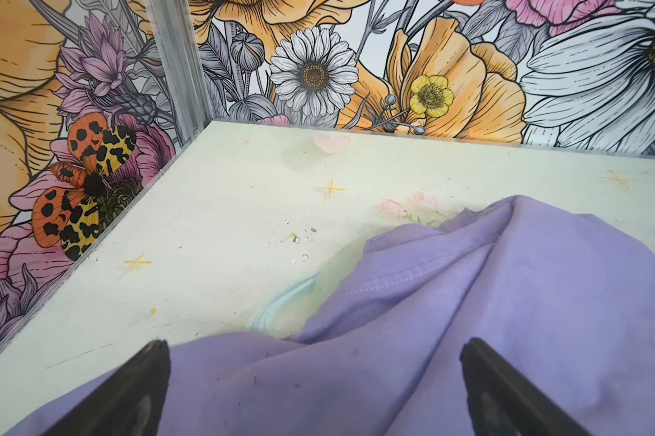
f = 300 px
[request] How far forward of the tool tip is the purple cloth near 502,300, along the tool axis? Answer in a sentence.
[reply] The forward offset of the purple cloth near 502,300 from the gripper's fingertips along the gripper's axis is 60 mm.
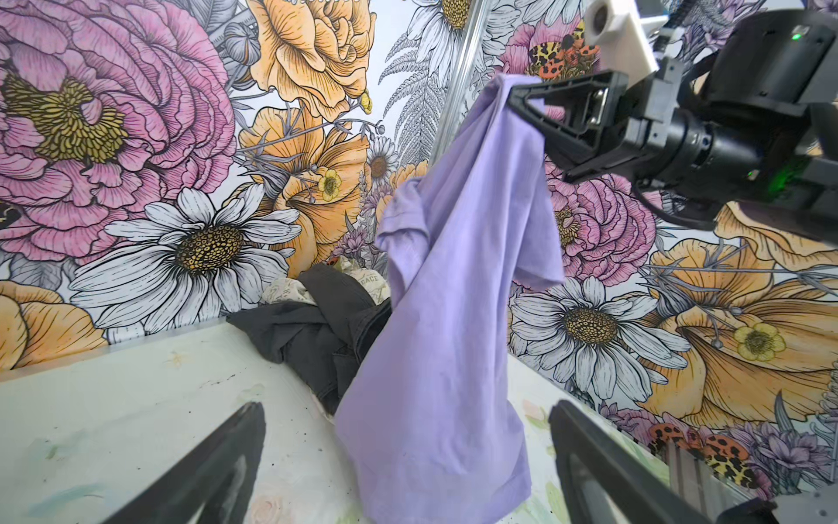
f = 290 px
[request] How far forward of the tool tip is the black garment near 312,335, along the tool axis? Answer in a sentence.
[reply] The forward offset of the black garment near 312,335 from the gripper's fingertips along the gripper's axis is 319 mm.
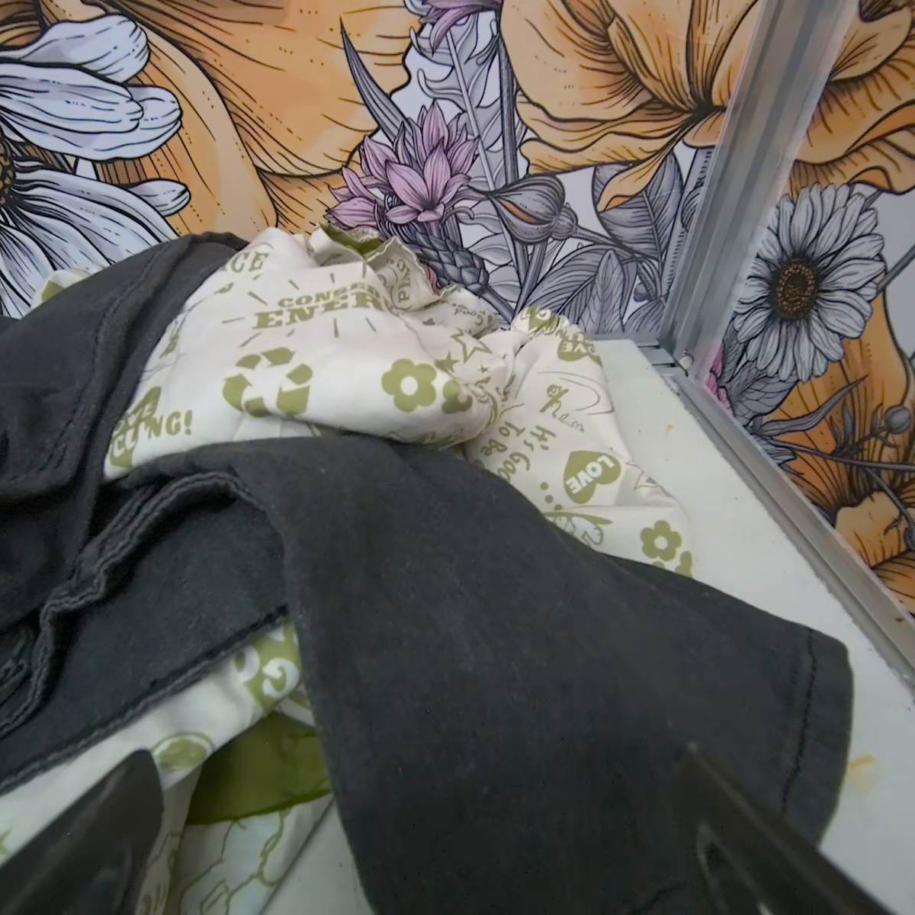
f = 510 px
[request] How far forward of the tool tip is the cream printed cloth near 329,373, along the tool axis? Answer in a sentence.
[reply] The forward offset of the cream printed cloth near 329,373 from the gripper's fingertips along the gripper's axis is 103 mm.
